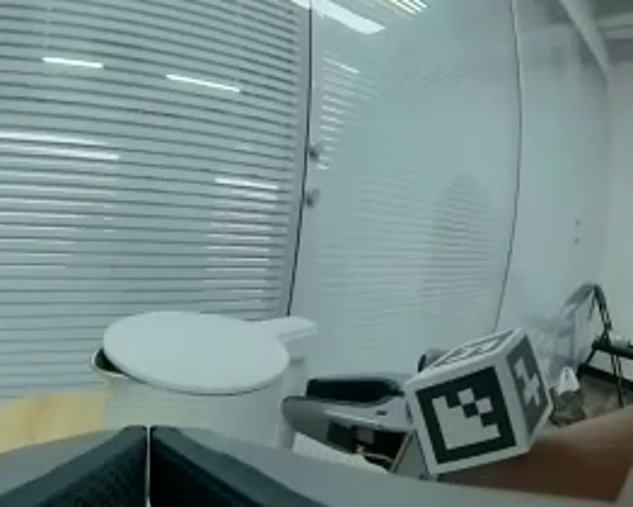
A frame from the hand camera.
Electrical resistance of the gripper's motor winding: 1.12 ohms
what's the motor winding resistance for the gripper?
1.12 ohms

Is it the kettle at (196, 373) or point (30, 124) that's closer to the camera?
the kettle at (196, 373)

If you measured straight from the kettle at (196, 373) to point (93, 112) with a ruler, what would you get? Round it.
about 51 centimeters

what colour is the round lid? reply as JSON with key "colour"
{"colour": "white"}

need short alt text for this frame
Lidded container and marker cube near glass partition

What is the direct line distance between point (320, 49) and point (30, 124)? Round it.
about 63 centimeters

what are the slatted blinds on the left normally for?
They control how much light comes in and give privacy.

